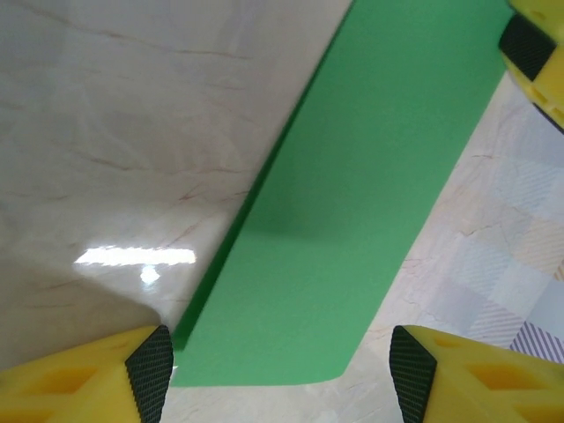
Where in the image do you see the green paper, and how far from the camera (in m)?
x=352, y=204, 0.120 metres
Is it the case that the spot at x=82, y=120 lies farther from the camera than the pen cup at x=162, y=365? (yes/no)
There isn't a pen cup in this view.
